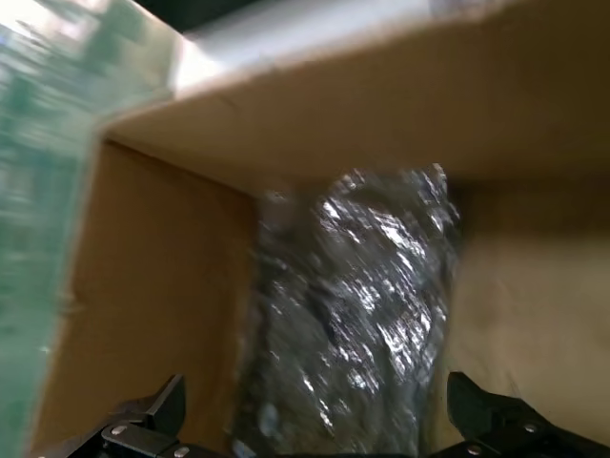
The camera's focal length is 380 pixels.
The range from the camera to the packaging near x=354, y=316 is 24.9 cm.
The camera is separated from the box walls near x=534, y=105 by 14.1 cm.
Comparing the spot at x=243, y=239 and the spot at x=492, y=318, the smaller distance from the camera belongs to the spot at x=492, y=318.
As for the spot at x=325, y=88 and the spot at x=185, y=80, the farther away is the spot at x=185, y=80.
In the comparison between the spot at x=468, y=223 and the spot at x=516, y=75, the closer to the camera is the spot at x=516, y=75.
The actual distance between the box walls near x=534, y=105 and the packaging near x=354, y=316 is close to 16.0 cm.
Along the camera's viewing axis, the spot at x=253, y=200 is 33.2 cm out.
